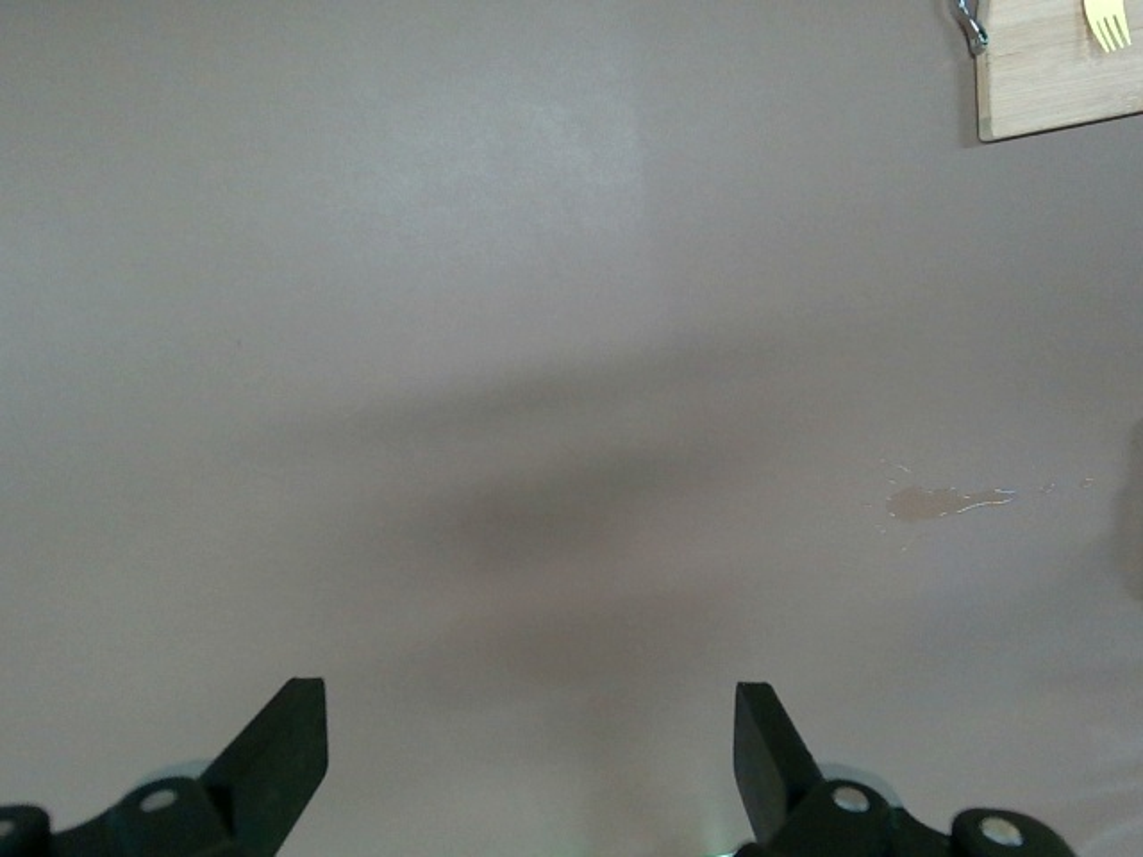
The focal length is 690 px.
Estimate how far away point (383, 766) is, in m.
0.62
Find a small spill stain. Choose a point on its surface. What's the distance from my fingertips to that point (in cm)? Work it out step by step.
Where the fingertips would meet: pixel (533, 697), depth ≈ 16.4 cm
Small spill stain: pixel (915, 504), depth ≈ 58.3 cm
Ahead = object depth - fingertip depth = 58.3 - 16.4 = 41.9 cm
Right of the fingertips ≈ 29.6 cm
Down from the fingertips ≈ -0.5 cm
Distance = √(ahead² + right² + down²) = √(41.9² + 29.6² + (-0.5)²) = 51.3 cm
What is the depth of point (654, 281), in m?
0.52
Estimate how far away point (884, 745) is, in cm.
64.6
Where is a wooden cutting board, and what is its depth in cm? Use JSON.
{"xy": [1045, 79], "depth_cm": 50.1}
